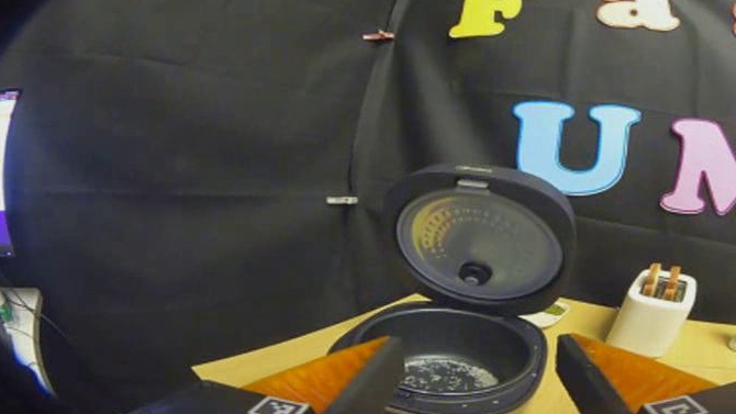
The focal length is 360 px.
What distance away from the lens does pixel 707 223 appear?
53.7cm

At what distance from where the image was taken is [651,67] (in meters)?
0.61

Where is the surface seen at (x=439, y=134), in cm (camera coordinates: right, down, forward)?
(20.4, -24.2, 98.9)

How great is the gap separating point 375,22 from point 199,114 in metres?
0.71

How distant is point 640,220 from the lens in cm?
66.5

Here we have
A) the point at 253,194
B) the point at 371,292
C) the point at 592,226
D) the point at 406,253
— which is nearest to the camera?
the point at 406,253

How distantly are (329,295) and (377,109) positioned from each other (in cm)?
77.2

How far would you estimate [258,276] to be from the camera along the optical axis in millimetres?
1096

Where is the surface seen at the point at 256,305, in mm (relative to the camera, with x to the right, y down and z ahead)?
(-394, 362, 1102)

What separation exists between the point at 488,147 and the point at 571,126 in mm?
242

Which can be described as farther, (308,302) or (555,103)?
(308,302)

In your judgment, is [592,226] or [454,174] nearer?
[454,174]

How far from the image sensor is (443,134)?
984mm

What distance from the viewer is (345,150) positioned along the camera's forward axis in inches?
47.10

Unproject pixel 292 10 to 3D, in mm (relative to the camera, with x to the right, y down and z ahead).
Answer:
(-297, -688, 947)

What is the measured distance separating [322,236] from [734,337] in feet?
3.96

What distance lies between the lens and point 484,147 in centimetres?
91.9

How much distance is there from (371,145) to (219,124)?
516 millimetres

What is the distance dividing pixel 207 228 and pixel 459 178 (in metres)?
0.85

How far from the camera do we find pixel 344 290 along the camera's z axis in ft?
4.28

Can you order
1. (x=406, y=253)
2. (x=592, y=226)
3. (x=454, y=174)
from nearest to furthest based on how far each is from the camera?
(x=454, y=174) < (x=406, y=253) < (x=592, y=226)

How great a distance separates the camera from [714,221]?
1.719 feet

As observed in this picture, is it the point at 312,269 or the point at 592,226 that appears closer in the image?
the point at 592,226
